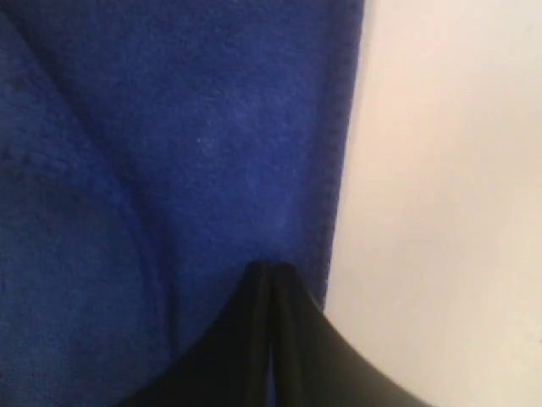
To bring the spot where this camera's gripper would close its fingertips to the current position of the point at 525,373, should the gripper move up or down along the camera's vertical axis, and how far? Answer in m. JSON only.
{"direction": "down", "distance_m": 0.029}

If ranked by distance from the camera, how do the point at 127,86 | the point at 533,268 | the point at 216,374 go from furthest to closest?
1. the point at 533,268
2. the point at 127,86
3. the point at 216,374

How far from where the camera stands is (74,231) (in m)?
0.108

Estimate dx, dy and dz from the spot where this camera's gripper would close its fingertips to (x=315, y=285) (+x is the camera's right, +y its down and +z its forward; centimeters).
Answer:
(1.4, -0.3, 0.2)

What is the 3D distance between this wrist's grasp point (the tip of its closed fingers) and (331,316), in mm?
20

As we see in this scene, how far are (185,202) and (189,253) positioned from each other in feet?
0.047

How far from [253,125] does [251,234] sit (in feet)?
0.099

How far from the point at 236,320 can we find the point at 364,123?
0.068 metres

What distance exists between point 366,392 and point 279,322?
29 mm

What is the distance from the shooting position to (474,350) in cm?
13.3

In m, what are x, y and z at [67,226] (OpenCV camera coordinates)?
(-0.052, 0.011, 0.107)

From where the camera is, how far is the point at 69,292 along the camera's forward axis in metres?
0.110

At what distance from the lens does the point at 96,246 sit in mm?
110

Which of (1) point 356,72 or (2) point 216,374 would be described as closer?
(2) point 216,374

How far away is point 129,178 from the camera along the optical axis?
109 millimetres

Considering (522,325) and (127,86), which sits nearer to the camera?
(127,86)

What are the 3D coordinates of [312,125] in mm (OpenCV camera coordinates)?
(12, -16, 115)

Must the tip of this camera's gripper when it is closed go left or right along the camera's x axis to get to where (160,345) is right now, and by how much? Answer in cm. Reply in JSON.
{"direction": "left", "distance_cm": 2.9}

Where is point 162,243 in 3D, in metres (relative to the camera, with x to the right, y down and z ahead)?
(-0.029, 0.016, 0.112)

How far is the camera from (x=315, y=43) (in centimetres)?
11.2

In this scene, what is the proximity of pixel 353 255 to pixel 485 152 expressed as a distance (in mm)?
52

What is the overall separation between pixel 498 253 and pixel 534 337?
0.105 feet

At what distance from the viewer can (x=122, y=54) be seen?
0.342 feet

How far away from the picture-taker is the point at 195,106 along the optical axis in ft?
0.359

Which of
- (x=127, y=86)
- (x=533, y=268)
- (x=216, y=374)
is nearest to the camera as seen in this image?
(x=216, y=374)

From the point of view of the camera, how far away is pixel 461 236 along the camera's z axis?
12.9 centimetres

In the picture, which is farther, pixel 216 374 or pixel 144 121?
pixel 144 121
